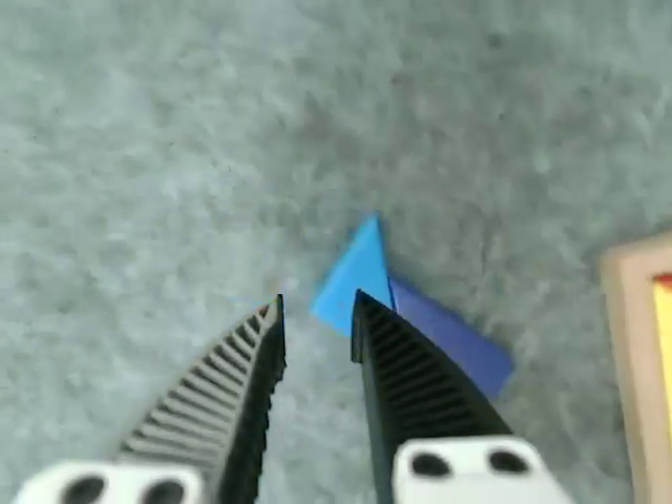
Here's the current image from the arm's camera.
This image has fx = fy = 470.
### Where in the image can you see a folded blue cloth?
Not found

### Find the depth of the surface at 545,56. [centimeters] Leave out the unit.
14.1

